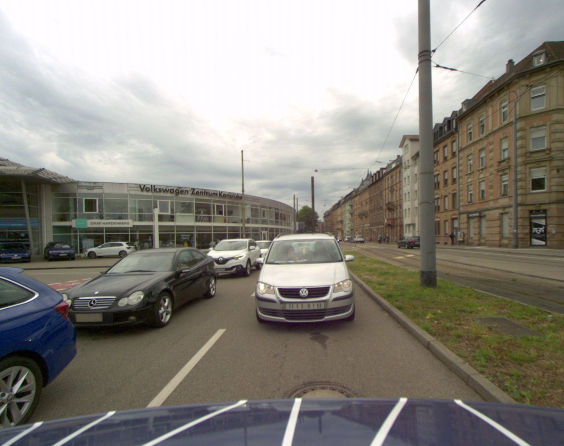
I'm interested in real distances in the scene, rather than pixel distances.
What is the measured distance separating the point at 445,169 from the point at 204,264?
41.4 m

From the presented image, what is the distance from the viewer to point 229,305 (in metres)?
7.85

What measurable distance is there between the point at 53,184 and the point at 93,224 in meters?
4.82

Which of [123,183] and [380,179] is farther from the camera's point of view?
[380,179]

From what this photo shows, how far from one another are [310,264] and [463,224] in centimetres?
3649

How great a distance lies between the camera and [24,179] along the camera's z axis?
28047 mm

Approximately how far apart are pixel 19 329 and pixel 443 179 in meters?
46.1

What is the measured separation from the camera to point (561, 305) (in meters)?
6.60

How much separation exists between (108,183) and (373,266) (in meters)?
28.0

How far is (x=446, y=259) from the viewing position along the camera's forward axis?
18.4 meters

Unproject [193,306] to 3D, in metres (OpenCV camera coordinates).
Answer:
(-2.25, 2.16, 8.06)

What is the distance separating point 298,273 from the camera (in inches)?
219

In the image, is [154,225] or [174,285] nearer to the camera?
[174,285]

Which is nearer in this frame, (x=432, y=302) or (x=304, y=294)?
(x=304, y=294)

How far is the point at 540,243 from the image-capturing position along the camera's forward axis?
25.6 meters

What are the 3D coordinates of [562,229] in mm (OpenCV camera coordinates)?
(23397, 516, 24551)

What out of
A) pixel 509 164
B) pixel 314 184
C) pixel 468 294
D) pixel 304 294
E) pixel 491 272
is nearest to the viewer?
pixel 304 294

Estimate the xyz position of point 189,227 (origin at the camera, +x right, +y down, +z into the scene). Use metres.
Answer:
(-10.29, 0.58, 35.64)

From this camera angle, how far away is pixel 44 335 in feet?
9.88

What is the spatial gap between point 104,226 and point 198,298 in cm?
2817

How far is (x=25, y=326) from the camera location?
2.86 m

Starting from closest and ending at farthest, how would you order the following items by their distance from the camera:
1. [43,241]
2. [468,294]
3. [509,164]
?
[468,294] < [509,164] < [43,241]

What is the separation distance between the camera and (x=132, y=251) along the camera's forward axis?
29159mm
